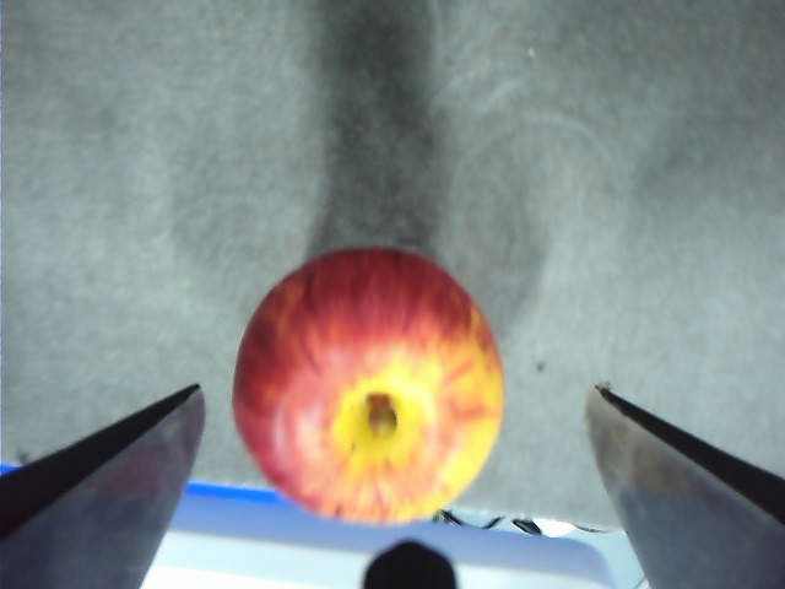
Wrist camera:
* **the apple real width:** 7.2 centimeters
